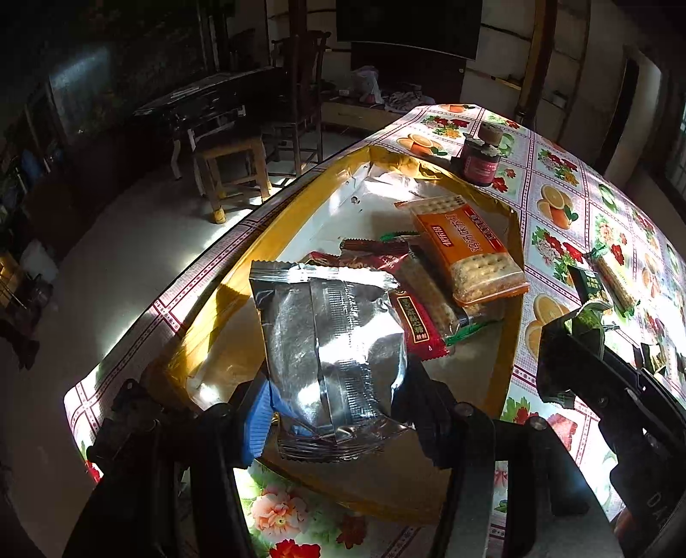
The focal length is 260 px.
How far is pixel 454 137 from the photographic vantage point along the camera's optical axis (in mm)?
414

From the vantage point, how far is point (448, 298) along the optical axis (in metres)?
0.177

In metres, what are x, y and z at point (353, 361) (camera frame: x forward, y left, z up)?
(0.100, -0.005, -0.028)

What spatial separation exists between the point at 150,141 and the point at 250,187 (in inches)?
61.01

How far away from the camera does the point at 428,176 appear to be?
0.883ft

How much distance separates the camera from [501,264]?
17.1 centimetres

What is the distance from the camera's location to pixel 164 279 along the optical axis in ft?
3.890

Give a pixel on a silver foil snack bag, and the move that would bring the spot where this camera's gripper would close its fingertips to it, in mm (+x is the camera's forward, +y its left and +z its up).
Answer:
(330, 343), offset (-29, 4, 14)

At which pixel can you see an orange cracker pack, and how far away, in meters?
[467,249], 0.183 meters

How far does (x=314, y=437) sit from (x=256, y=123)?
5.434ft

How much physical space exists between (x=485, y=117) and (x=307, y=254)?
1.728ft

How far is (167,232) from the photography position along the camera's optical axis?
139.5cm

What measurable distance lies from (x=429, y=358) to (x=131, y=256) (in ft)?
5.954

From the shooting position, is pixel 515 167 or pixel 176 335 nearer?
pixel 176 335

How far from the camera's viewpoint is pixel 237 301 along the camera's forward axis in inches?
6.81

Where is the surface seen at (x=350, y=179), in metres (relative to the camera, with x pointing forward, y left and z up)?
(0.265, -0.008, 0.118)

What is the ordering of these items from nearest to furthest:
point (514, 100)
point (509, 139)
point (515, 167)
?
point (515, 167), point (509, 139), point (514, 100)

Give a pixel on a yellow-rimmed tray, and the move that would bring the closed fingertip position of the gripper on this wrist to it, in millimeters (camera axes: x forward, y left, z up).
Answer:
(240, 283), offset (42, 70, 39)

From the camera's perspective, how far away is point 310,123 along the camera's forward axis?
1408mm
